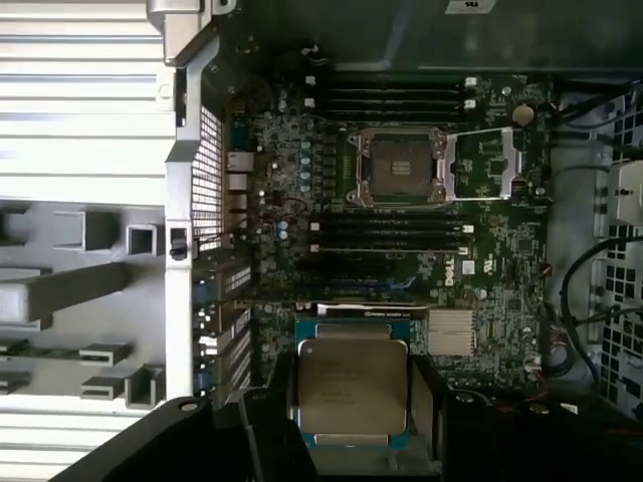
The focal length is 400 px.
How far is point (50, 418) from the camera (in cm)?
43.4
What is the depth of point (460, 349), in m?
0.385
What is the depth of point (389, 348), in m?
0.155
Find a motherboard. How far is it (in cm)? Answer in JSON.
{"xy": [398, 191], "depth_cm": 38.2}
